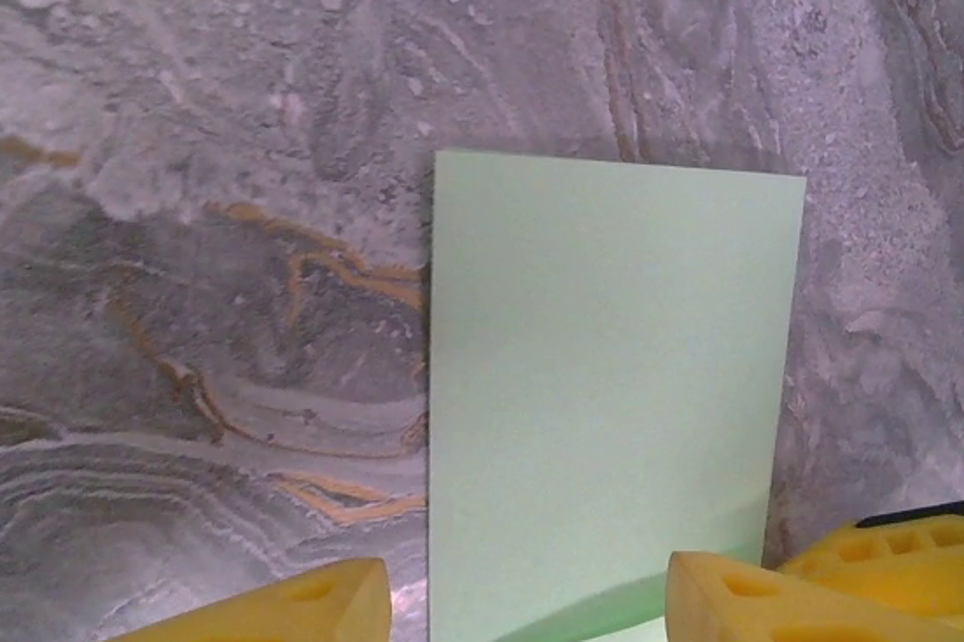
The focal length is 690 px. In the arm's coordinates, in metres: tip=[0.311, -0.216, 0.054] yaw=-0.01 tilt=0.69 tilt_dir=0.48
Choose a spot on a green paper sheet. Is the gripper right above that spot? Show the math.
Green paper sheet: pixel (613, 298)
Spot straight below the gripper: (396, 502)
Error right in the picture ≈ 0.051 m
Error up in the picture ≈ 0.035 m
Picture right, in the arm's axes = (cos(yaw), sin(yaw)) = (cos(-0.01), sin(-0.01)) = (1.000, -0.010)
Picture up, in the arm's axes = (-sin(yaw), cos(yaw)) = (0.010, 1.000)
Move = error right * picture right + error up * picture up = 0.051 * (1.000, -0.010) + 0.035 * (0.010, 1.000) = (0.051, 0.034) m
New position = tip + move = (0.311, -0.216) + (0.051, 0.034) = (0.362, -0.182) m
Length of the move = sqrt(0.051^2 + 0.034^2) = 0.061 m
Lined up (within 0.02 m)? 0.061 >= 0.02, so no
